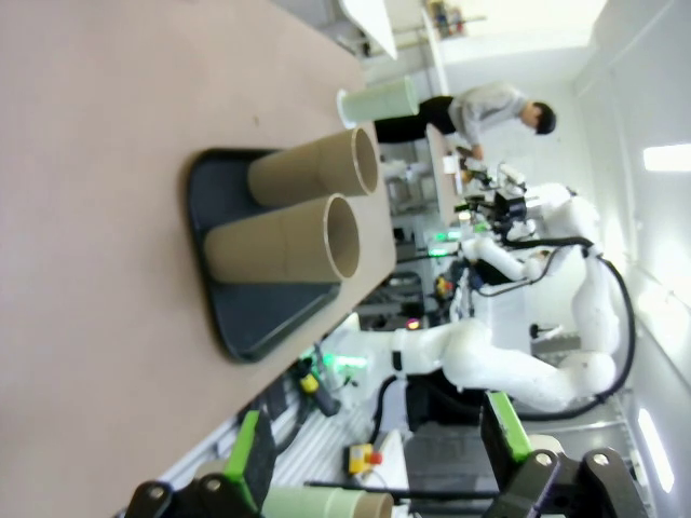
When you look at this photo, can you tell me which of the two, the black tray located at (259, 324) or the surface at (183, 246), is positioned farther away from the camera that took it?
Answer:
the black tray located at (259, 324)
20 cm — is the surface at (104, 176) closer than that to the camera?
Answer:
no
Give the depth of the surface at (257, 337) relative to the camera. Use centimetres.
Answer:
about 49.5 cm
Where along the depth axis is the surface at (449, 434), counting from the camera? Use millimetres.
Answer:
about 3938 mm
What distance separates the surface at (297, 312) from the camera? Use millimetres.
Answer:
about 591 mm
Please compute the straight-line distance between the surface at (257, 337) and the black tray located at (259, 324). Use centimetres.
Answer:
about 1.8 cm
